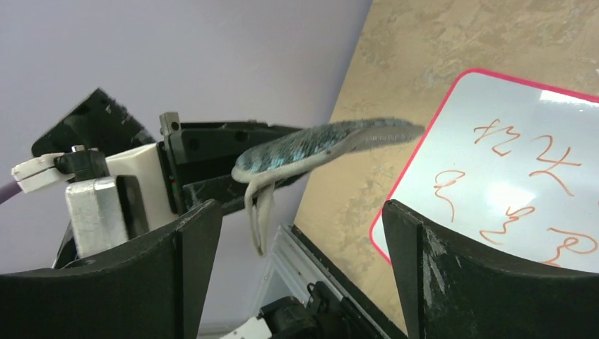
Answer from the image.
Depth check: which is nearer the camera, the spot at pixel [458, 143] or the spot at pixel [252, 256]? The spot at pixel [458, 143]
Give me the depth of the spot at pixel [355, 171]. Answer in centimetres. About 57 cm
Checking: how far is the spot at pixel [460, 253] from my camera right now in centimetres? About 8 cm
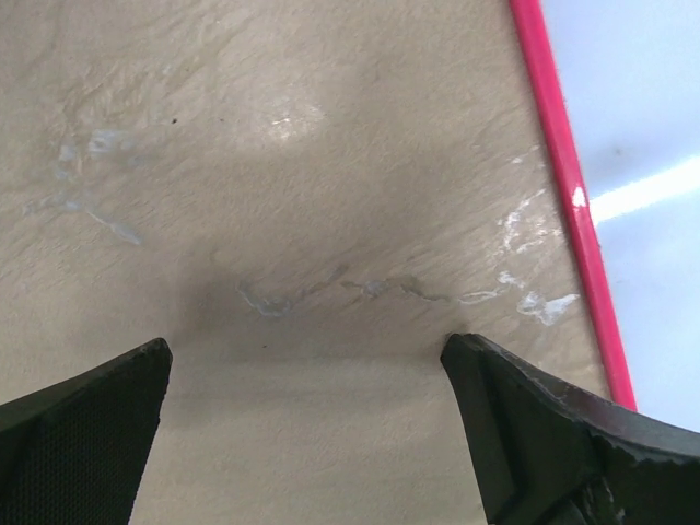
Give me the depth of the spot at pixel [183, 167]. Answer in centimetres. About 13 cm
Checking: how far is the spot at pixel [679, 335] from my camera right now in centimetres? About 15 cm
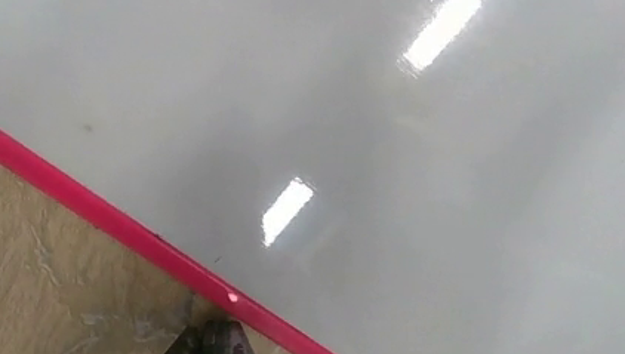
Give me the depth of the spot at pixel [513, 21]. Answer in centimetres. About 13 cm
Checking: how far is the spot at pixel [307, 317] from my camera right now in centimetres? About 15 cm
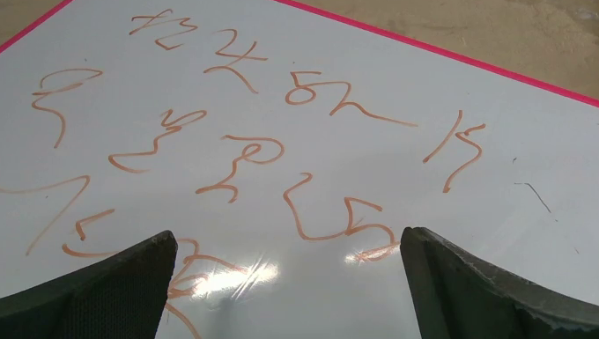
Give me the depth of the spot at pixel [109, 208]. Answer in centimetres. About 22 cm
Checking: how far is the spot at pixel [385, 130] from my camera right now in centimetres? About 23 cm
